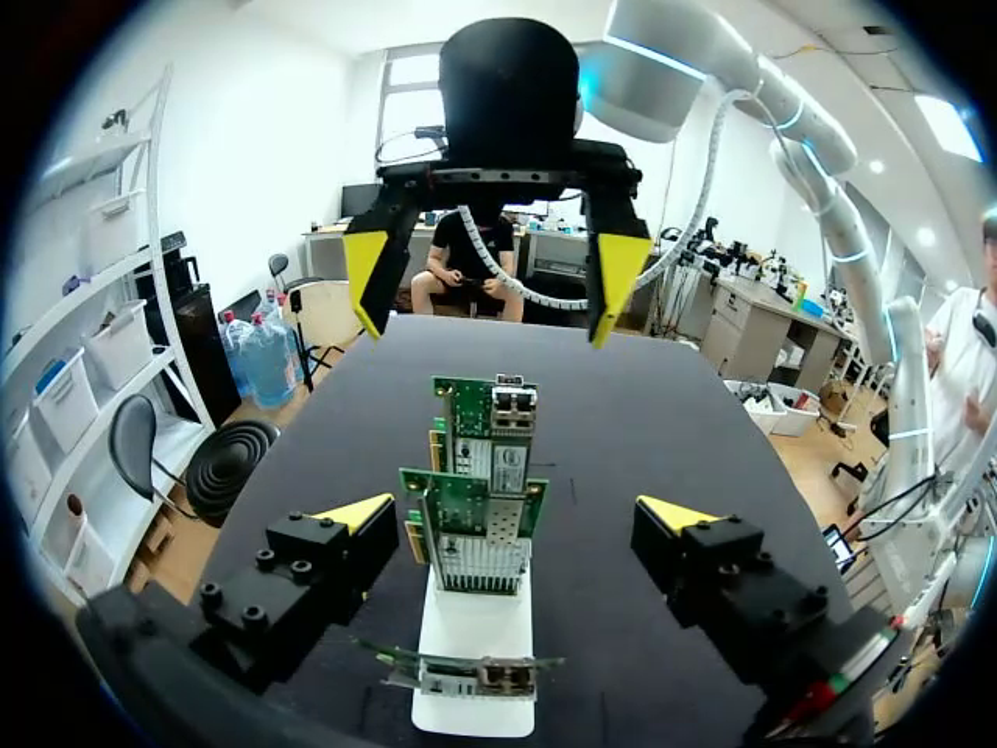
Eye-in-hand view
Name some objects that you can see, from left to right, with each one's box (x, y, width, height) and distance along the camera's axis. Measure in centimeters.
black chair: [268, 252, 56, 41]; 175.2 cm
black computer monitor: [340, 184, 40, 34]; 248.5 cm
green circuit board: [400, 469, 148, 70]; 14.3 cm
green circuit board: [433, 377, 61, 62]; 20.6 cm
grey cabinet: [701, 287, 89, 95]; 156.4 cm
white storage bin: [724, 380, 61, 55]; 146.4 cm

